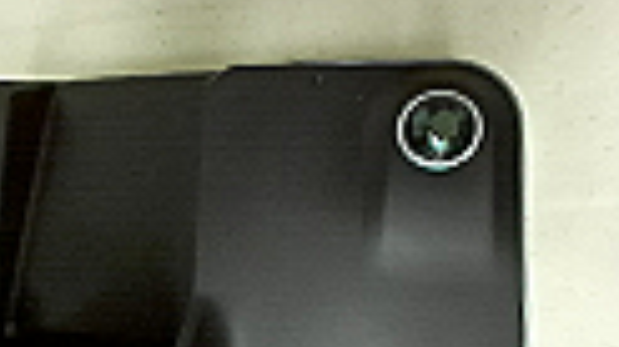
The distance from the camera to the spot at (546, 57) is 58 cm.
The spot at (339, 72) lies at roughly 34 cm from the camera.
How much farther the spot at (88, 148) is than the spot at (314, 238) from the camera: 9 cm.
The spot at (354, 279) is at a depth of 32 cm.
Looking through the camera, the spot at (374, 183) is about 32 cm away.
